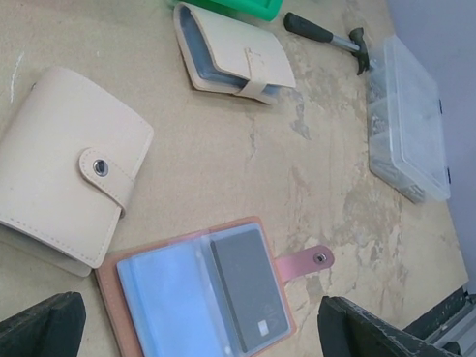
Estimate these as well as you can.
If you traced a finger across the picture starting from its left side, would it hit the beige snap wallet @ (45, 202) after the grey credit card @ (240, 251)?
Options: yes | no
no
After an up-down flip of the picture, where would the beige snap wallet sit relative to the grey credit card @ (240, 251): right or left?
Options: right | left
left
